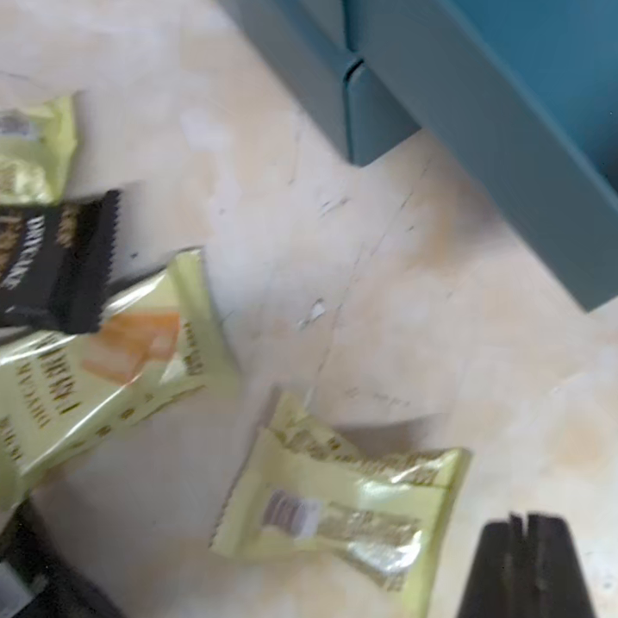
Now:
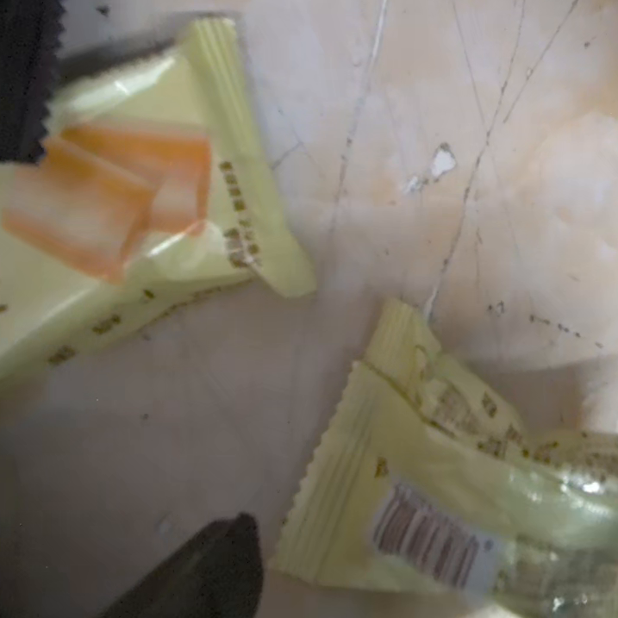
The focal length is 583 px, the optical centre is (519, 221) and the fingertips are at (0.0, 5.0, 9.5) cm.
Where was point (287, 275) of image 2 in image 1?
[221, 379]
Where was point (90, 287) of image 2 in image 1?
[119, 391]
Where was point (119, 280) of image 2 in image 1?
[132, 387]
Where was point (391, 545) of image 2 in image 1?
[269, 521]
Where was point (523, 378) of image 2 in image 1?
[369, 432]
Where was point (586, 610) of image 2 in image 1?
[381, 553]
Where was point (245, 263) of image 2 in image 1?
[194, 373]
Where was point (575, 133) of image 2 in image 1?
[403, 281]
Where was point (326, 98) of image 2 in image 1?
[250, 283]
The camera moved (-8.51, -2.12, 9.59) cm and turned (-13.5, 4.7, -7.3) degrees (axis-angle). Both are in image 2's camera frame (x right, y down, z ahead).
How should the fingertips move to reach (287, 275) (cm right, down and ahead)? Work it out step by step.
Same point in image 1: (221, 379)
Lens distortion: small
With the camera's turn undone = (221, 379) rotated by (13.5, -4.7, 7.3) degrees = (158, 200)
Shift in x = 158 - 287 = -129 px
Pixels from centre = 158 - 519 = -361 px
Depth = (focal length * move right - pixels from centre * move ahead) / shift = (583 * (-8.51) - (-361) * 9.59) / (-129) = (-4961.33 - (-3461.99)) / (-129) = -1499.34 / (-129) = 11.6 cm
Right of the camera = (x - centre x) * depth / focal length = (287 - 519) * 11.6 / 583 = -4.6 cm
Down from the camera = (y - centre y) * depth / focal length = (275 - 221) * 11.6 / 583 = 1.1 cm
From the fingertips = (right, down, depth) - fingertips = (-4.6, 1.1, 11.6) - (0.0, 5.0, 9.5) = (-4.6, -3.9, 2.1) cm
Would closing now pinch that exact spot? no
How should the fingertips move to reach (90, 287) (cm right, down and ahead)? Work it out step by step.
Same point in image 1: (119, 391)
Lens distortion: small, but non-square pixels can throw off triangulation
Depth by eye ≈ 9.7 cm
Right of the camera = (x - centre x) * depth / focal length = (90 - 519) * 9.7 / 583 = -7.1 cm
Down from the camera = (y - centre y) * depth / focal length = (287 - 221) * 9.7 / 583 = 1.1 cm
From the fingertips = (right, down, depth) - fingertips = (-7.1, 1.1, 9.7) - (0.0, 5.0, 9.5) = (-7.1, -3.9, 0.2) cm
Would closing now pinch that exact spot? no
